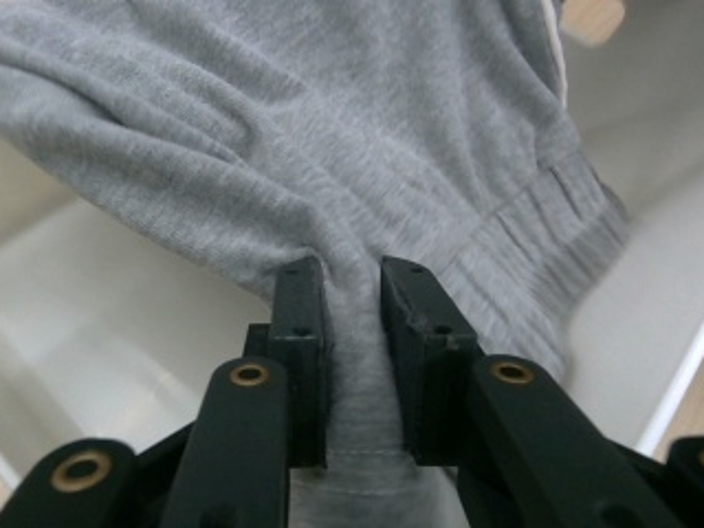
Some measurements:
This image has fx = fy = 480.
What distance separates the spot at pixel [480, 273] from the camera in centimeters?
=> Around 15.3 cm
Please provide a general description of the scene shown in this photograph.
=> A black two-fingered gripper is grasping a piece of soft grey fabric that appears to be a garment. The fabric hangs above a smooth white surface that resembles the interior of a bin or tray. Small areas of light brown are visible near the edges of the view.
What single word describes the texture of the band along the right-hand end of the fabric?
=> Gathered
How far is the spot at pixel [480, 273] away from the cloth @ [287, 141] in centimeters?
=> Around 7.2 cm
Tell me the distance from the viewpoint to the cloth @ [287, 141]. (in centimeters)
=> Around 13.5 cm
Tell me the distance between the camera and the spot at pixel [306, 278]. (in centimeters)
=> Around 9.7 cm
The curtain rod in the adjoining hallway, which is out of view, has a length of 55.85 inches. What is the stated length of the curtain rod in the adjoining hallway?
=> The stated length of the curtain rod is 55.85 inches.
